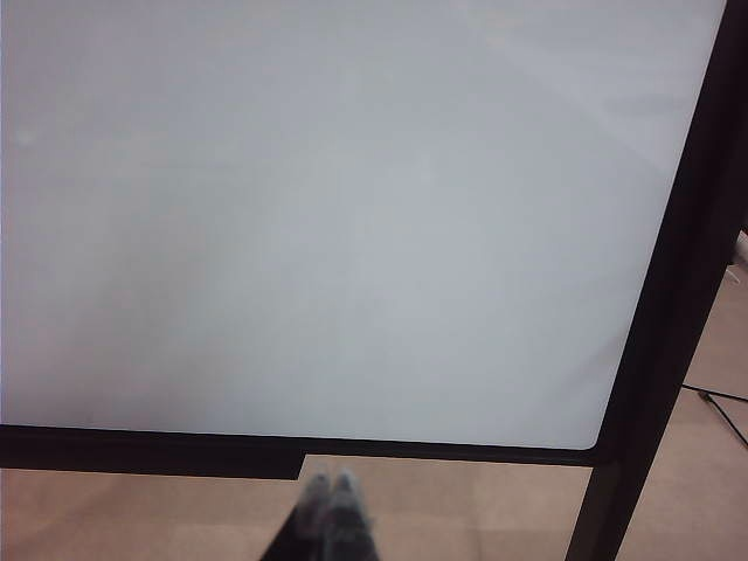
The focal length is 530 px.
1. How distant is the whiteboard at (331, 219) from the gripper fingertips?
22.6 centimetres
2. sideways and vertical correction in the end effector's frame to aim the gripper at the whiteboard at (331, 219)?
2.4 centimetres to the left, 5.0 centimetres down
